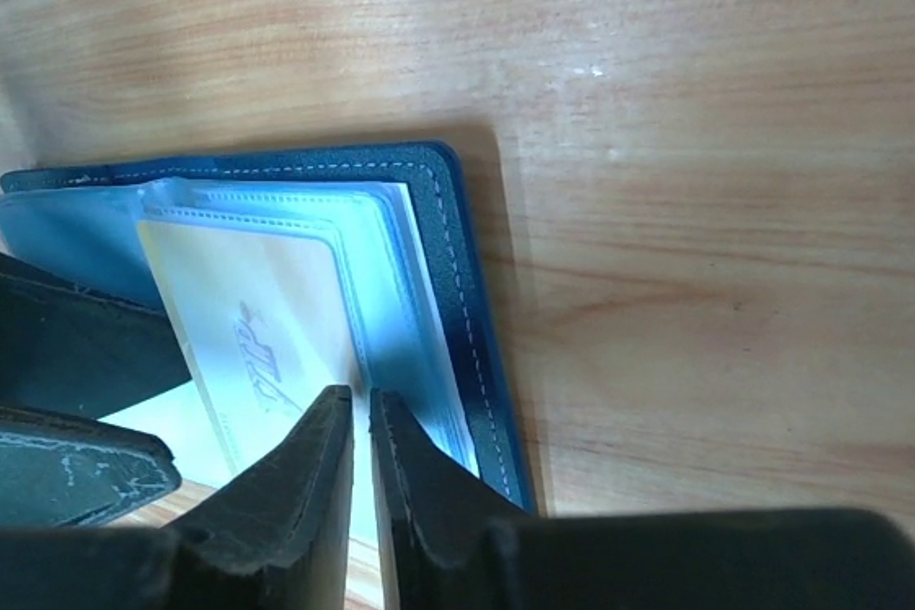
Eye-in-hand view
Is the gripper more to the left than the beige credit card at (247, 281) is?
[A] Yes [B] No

B

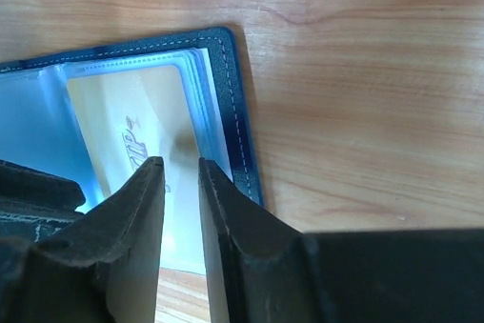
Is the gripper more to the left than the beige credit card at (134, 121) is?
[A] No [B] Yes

A

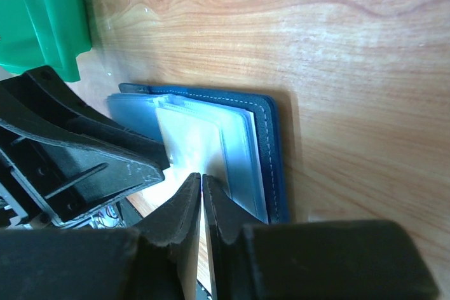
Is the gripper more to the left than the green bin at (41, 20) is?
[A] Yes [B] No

B

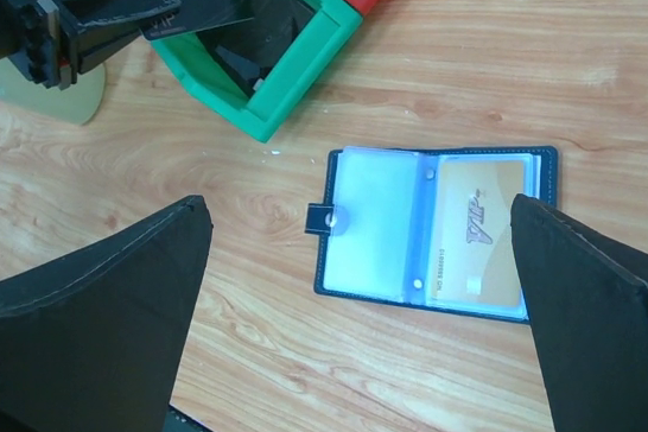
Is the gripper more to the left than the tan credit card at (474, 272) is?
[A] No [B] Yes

B

